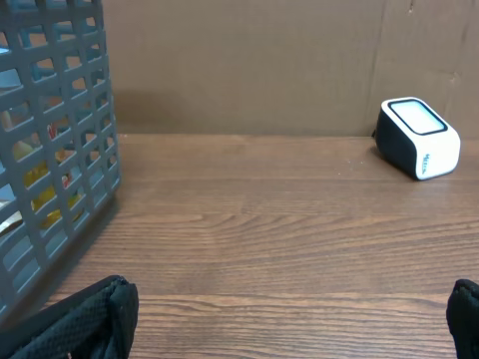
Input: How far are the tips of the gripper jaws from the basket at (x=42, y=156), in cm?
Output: About 24.1 centimeters from the basket.
